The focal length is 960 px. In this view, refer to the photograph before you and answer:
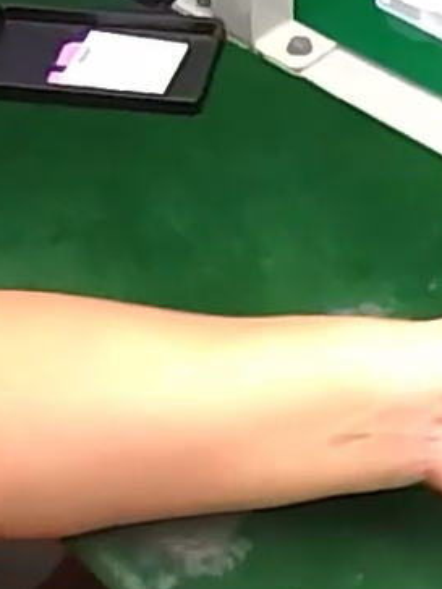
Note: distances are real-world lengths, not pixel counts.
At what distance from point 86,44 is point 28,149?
10.9 centimetres

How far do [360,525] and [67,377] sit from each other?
14.0 centimetres

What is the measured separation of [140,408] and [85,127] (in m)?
0.282

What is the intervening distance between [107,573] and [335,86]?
350 mm

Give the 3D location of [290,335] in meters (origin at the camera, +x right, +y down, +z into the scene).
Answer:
(0.026, 0.015, 0.352)

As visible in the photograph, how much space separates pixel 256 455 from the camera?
0.341 meters

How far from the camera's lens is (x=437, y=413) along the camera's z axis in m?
0.322

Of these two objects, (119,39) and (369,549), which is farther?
(119,39)

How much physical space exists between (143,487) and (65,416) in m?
0.038

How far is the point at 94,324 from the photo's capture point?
0.370m

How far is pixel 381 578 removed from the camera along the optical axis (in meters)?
0.384

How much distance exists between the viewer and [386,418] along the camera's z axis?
328mm

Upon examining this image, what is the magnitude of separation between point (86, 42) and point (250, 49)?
0.109m

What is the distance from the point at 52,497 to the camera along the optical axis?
1.182ft

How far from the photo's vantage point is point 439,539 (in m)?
0.391

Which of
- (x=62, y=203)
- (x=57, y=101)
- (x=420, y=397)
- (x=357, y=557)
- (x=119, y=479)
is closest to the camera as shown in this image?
(x=420, y=397)

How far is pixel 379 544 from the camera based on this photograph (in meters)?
0.394

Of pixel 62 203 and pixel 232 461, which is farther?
pixel 62 203

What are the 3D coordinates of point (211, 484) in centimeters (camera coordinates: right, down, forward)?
(-0.3, 6.8, 35.0)

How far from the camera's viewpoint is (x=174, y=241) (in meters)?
0.525

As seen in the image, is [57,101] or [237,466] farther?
[57,101]

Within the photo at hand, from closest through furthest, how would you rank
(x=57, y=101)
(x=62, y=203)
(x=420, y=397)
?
(x=420, y=397) < (x=62, y=203) < (x=57, y=101)

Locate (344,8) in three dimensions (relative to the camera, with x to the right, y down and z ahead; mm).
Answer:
(89, -208, 679)
